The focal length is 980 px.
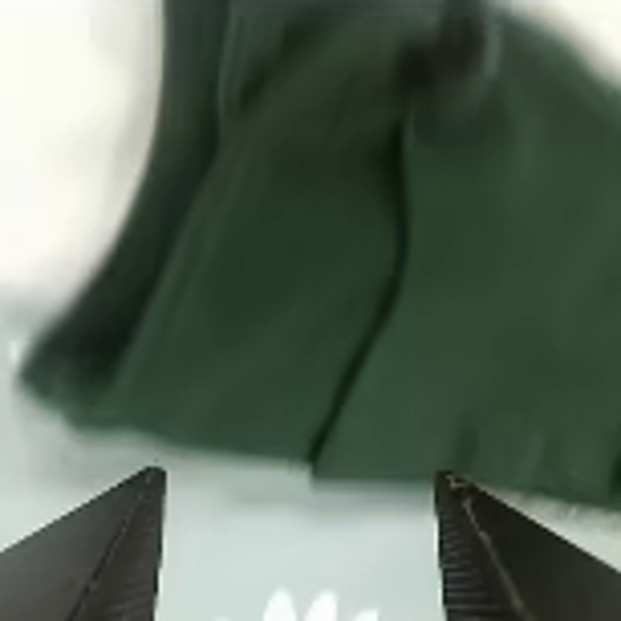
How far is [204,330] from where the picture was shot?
11.74 inches

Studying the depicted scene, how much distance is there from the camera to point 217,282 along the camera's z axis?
299mm

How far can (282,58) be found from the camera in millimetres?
300

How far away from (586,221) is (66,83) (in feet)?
0.666

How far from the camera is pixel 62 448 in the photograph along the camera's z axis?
28.1 centimetres

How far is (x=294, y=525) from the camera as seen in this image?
32.5cm

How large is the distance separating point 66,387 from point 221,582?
0.084 metres

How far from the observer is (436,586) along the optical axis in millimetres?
360

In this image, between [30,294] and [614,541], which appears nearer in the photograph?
[30,294]

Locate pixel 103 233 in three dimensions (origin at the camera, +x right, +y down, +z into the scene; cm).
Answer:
(-5.9, -2.2, 28.0)

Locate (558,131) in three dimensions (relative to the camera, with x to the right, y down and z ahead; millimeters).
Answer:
(90, -65, 359)

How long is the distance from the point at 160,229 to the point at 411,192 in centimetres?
9.0

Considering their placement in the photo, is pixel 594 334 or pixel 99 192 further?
pixel 594 334

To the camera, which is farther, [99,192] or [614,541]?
[614,541]

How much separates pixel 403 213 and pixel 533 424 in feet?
0.342

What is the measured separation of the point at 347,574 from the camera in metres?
0.338

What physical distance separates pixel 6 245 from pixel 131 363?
0.050 metres

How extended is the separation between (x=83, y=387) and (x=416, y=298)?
11.9 cm

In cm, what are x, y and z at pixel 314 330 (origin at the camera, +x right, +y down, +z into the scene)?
(0.1, 0.7, 31.8)

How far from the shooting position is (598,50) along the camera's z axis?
1.199 feet

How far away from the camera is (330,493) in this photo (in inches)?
13.04
